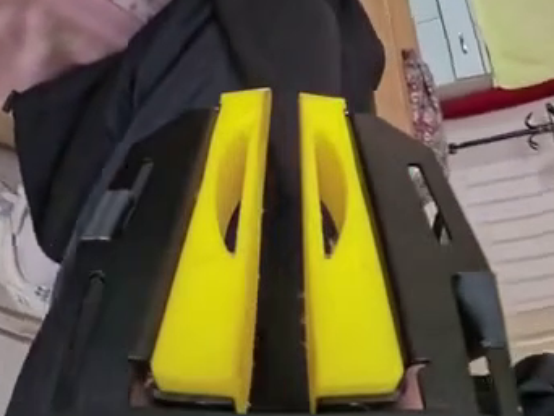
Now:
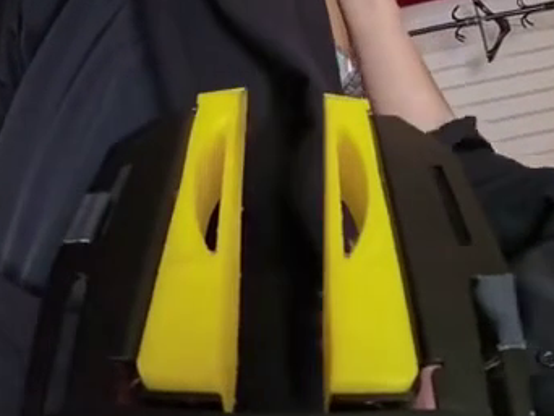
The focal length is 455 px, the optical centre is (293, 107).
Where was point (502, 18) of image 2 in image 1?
out of view
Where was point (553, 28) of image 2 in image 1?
out of view
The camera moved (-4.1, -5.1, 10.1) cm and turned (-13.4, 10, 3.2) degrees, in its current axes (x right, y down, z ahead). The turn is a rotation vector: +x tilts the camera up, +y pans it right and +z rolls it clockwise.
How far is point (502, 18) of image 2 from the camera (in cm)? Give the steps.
In image 1: out of view, so can't triangulate
Depth by eye ≈ 348.7 cm
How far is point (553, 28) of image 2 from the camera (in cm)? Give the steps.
In image 1: out of view, so can't triangulate
Depth by eye ≈ 350.9 cm
